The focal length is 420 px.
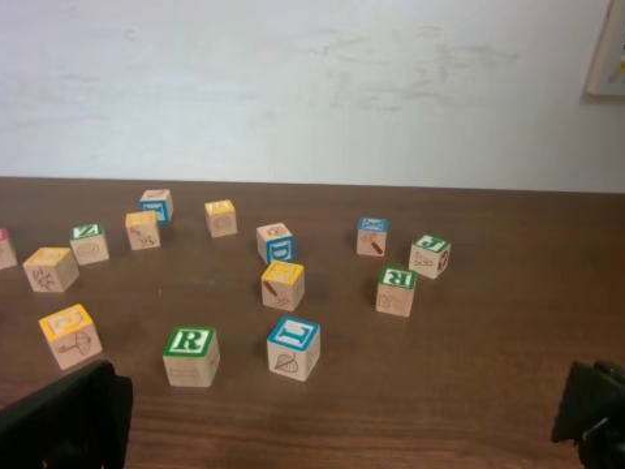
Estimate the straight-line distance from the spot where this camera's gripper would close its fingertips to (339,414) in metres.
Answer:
0.219

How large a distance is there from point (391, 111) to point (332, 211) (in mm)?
165

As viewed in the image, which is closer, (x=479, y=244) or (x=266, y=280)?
(x=266, y=280)

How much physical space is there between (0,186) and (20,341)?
1.246ft

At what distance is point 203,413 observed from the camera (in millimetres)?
294

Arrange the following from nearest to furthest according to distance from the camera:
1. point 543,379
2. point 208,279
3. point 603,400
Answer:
point 603,400
point 543,379
point 208,279

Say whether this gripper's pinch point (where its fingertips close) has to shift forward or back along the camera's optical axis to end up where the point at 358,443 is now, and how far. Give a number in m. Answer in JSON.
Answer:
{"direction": "forward", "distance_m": 0.179}

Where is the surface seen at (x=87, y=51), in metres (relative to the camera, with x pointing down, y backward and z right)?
(-0.243, -0.565, -0.298)

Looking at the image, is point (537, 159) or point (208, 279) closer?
point (208, 279)

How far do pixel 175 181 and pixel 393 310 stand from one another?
0.414 metres

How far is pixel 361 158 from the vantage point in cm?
62.3

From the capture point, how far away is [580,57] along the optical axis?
0.542 meters

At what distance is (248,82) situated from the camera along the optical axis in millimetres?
577

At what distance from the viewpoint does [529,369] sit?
1.079ft

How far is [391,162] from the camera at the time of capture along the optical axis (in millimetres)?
625

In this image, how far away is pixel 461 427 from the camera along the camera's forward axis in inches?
11.16

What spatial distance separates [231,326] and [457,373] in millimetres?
192

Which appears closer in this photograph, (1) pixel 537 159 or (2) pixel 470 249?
(2) pixel 470 249

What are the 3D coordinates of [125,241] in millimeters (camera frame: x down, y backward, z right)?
(8, -498, -217)

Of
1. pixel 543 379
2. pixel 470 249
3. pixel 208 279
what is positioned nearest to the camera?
pixel 543 379

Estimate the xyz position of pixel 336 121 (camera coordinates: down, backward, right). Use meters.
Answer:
(-0.160, -0.598, 0.035)

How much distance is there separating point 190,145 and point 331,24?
0.260m

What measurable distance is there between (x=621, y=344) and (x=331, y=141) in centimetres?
42.1

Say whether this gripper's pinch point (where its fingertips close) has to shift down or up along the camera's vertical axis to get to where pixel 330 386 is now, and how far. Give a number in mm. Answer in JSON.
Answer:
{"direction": "down", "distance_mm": 79}

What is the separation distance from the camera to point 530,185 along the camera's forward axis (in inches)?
24.94

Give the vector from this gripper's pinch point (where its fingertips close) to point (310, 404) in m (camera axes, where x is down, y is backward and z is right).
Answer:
(0.087, -0.206, -0.004)

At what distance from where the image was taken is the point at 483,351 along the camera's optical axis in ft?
1.134
